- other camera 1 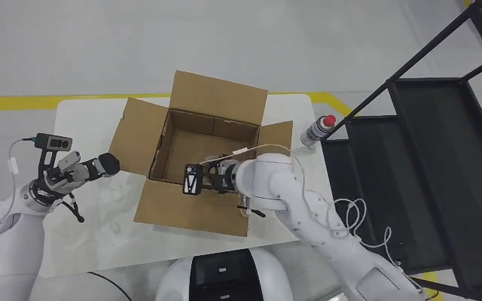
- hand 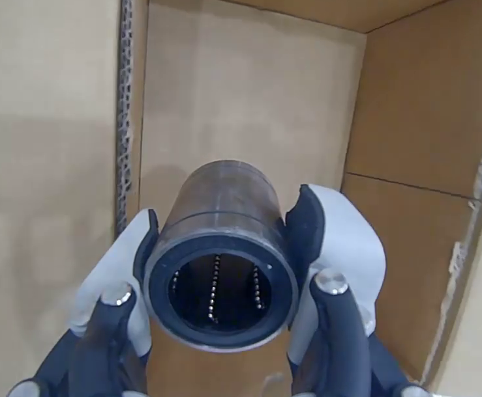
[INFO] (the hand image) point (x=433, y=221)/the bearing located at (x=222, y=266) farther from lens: point (x=433, y=221)
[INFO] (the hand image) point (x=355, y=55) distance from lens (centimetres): 32.3
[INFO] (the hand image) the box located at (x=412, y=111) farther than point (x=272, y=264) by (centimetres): 17.5
